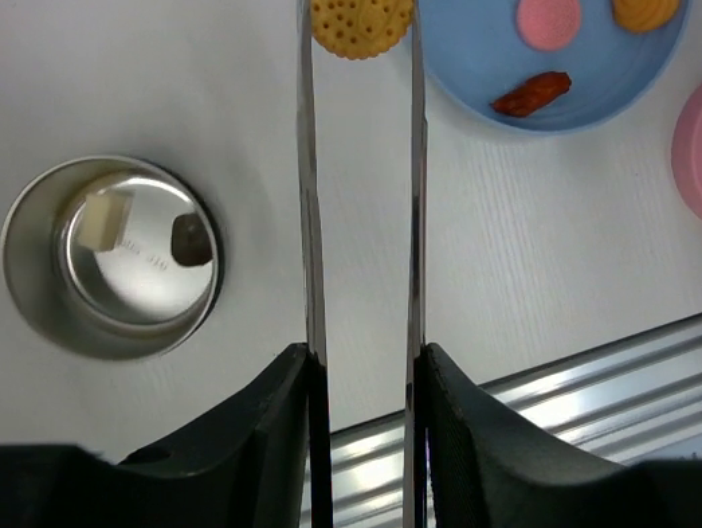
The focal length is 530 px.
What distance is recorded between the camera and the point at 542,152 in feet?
1.23

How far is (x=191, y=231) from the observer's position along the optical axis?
0.34m

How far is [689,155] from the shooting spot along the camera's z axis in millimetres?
366

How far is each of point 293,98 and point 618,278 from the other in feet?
0.89

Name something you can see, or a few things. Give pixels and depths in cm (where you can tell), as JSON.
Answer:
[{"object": "orange disc", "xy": [361, 8]}, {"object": "cream cube", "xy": [99, 221], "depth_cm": 32.8}, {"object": "pot", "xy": [27, 281], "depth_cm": 30.4}]

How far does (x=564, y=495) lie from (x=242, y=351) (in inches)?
13.48

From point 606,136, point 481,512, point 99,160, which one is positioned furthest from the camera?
point 606,136

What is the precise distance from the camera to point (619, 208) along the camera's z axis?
38.3 centimetres

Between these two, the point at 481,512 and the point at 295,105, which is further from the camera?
the point at 295,105

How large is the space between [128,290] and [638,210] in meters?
0.37

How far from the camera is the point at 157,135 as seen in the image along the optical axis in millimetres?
350

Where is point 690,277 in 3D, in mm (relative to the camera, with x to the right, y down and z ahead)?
(261, 10, 394)

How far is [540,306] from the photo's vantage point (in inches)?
15.16

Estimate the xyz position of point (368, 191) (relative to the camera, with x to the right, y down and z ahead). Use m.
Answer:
(0.012, -0.050, 0.366)

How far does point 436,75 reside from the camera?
0.34 meters

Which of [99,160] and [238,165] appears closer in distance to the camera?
[99,160]

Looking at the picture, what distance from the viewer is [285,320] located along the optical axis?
14.55 inches

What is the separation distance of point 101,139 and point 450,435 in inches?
13.05
